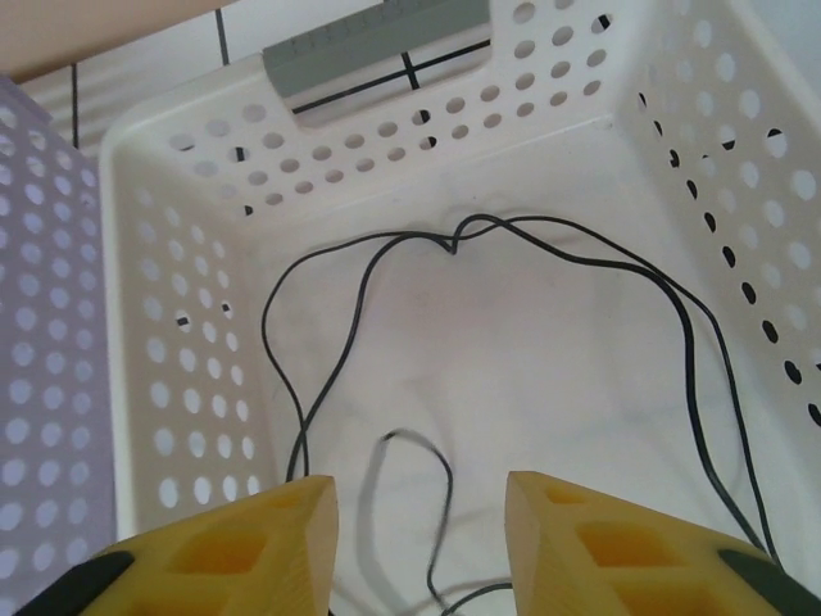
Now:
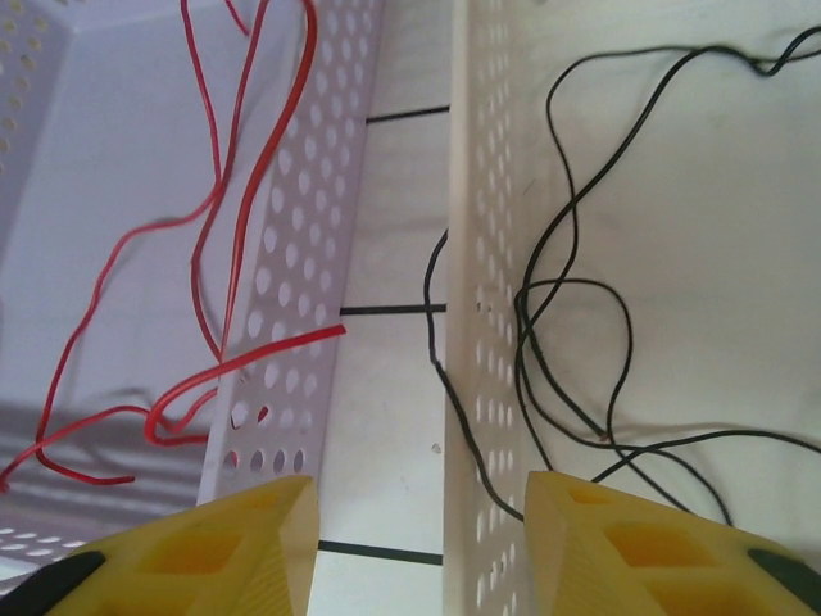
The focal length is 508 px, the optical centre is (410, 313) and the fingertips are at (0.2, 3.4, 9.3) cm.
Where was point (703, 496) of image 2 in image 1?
out of view
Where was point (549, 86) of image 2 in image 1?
[273, 288]
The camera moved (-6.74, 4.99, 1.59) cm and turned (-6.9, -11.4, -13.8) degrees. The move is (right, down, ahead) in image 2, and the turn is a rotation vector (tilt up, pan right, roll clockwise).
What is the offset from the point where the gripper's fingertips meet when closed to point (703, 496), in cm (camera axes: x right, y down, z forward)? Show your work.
Match in image 1: out of view, so can't triangulate
Estimated depth ≈ 17.1 cm
Right of the camera = (x - centre x) * depth / focal length = (703 - 410) * 17.1 / 508 = 9.9 cm
Down from the camera = (y - centre y) * depth / focal length = (496 - 313) * 17.1 / 508 = 6.2 cm
From the fingertips = (right, down, depth) - fingertips = (9.9, 6.2, 17.1) - (0.2, 3.4, 9.3) = (9.7, 2.8, 7.8) cm
If I closed now, would that point be between the fingertips? no
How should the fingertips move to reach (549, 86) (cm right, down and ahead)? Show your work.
Match in image 1: (273, 288)
Lens distortion: small
Corrected for the turn = (273, 288) rotated by (6.9, 11.4, 13.8) degrees = (392, 208)
Disparity in x = 392 - 549 = -157 px
Pixels from centre = 392 - 410 = -18 px
Depth = (focal length * move right - pixels from centre * move ahead) / disparity = (508 * (-6.74) - (-18) * 1.59) / (-157) = (-3423.92 - (-28.62)) / (-157) = -3395.3 / (-157) = 21.6 cm
Right of the camera = (x - centre x) * depth / focal length = (549 - 410) * 21.6 / 508 = 5.9 cm
Down from the camera = (y - centre y) * depth / focal length = (86 - 313) * 21.6 / 508 = -9.7 cm
From the fingertips = (right, down, depth) - fingertips = (5.9, -9.7, 21.6) - (0.2, 3.4, 9.3) = (5.7, -13.1, 12.3) cm
If I closed now, would that point be between the fingertips? no
